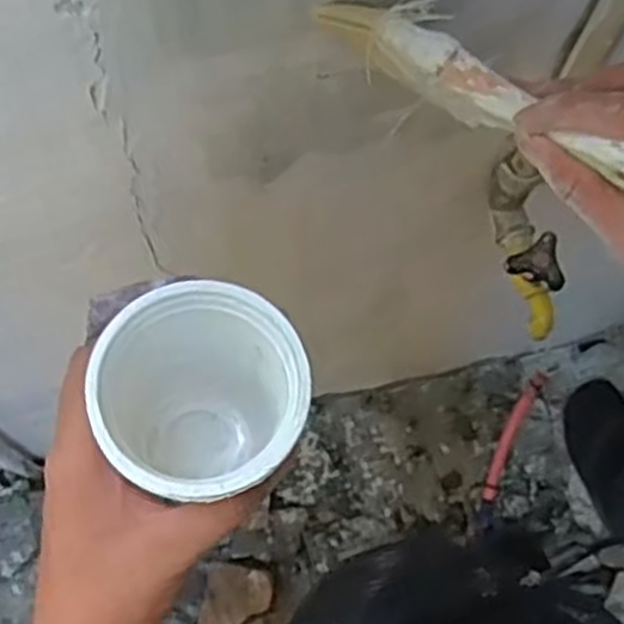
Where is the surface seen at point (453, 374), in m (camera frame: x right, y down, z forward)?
(0.235, 0.104, 1.510)

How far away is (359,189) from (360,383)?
1.078 feet

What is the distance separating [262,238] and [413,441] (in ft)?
1.321

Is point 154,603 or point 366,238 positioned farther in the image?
point 366,238

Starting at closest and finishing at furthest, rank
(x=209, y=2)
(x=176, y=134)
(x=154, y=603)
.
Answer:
(x=154, y=603) → (x=209, y=2) → (x=176, y=134)

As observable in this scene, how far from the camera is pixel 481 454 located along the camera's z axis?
4.766ft

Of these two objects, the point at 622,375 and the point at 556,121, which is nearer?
the point at 556,121

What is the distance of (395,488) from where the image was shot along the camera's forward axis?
1.422 metres

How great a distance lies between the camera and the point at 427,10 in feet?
1.414

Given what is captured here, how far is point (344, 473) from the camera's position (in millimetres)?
1407

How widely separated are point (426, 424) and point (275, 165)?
2.962 feet

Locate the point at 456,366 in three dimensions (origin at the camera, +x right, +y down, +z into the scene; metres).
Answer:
(0.241, 0.091, 1.520)

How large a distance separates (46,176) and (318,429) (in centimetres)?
93.2

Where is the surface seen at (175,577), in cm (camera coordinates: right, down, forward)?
(-5.5, 10.7, 36.3)

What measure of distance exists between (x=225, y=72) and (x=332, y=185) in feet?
3.100

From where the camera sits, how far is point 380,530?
4.606 feet

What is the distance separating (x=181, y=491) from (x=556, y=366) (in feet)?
4.120

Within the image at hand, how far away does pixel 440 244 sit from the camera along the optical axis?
4.851 feet

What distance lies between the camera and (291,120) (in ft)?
1.836

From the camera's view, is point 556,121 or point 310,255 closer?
point 556,121

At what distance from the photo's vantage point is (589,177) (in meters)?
0.390

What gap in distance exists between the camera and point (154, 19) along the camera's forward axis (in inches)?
16.86

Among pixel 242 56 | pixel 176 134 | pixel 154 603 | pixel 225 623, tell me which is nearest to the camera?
pixel 154 603
